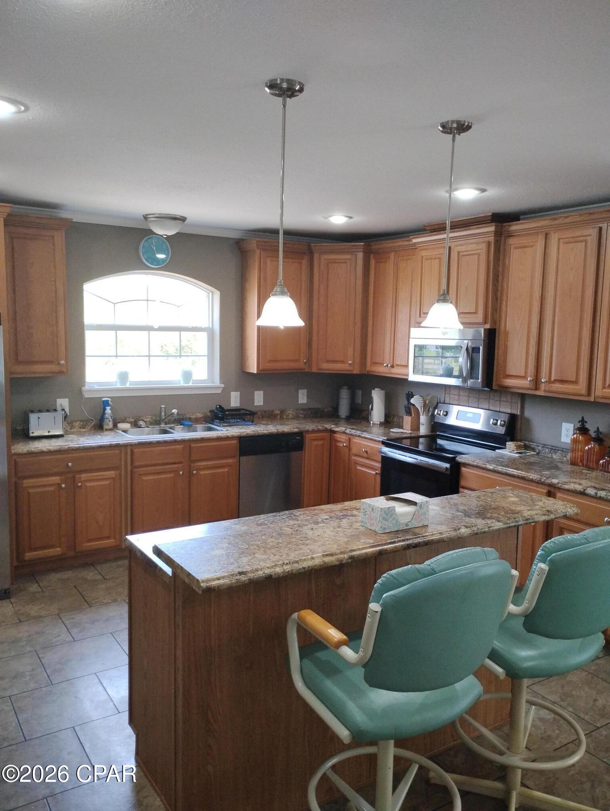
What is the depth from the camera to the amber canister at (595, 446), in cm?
411.4
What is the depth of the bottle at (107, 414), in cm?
519.4
